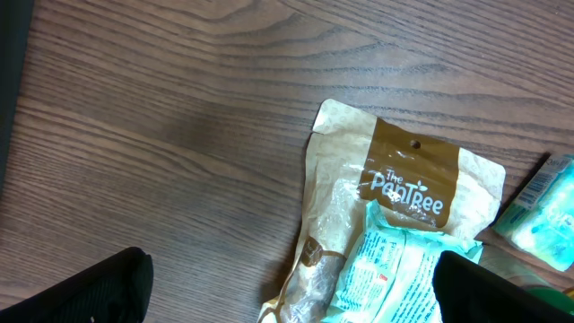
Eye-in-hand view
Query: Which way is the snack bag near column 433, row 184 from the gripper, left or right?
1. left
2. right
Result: 2. right
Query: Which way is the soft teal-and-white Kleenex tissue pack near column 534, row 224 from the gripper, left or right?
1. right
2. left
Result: 1. right
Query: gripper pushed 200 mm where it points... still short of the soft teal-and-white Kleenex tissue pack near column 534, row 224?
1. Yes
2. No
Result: 2. No
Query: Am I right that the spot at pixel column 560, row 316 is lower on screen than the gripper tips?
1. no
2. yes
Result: 2. yes
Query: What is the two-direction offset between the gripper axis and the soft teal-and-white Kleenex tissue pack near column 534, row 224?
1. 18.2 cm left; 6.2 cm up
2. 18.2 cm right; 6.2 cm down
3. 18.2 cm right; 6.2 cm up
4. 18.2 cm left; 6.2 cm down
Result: 2. 18.2 cm right; 6.2 cm down
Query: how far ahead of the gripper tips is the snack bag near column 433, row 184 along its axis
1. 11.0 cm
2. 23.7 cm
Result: 1. 11.0 cm
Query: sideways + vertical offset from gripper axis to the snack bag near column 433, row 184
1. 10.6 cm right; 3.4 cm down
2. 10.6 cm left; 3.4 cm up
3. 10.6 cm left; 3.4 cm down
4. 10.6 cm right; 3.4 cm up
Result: 1. 10.6 cm right; 3.4 cm down
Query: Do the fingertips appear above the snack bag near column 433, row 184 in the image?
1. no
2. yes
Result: 1. no
